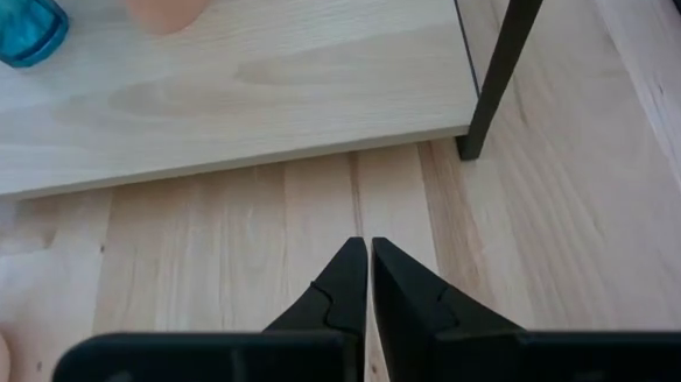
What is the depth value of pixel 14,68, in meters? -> Roughly 0.294 m from the viewpoint.
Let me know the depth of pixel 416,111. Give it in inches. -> The camera is 8.5 in from pixel 416,111.
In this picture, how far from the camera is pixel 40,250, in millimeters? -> Around 283 mm.
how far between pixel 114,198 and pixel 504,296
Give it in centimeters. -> Somewhere around 28.2 cm.
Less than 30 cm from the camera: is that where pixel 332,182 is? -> Yes
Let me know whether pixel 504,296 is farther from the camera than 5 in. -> Yes
